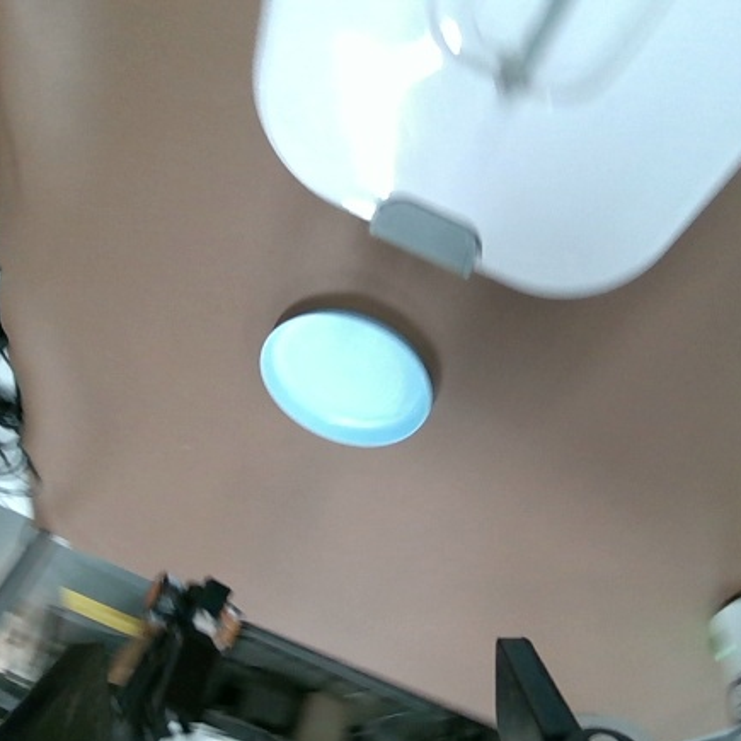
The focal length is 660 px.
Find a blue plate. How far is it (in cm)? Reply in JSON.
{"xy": [346, 380], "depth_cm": 70.5}
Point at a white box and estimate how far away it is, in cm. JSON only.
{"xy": [598, 154], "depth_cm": 32.2}
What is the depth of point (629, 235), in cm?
34.8
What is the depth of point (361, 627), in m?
1.132
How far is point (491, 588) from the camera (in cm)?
92.1
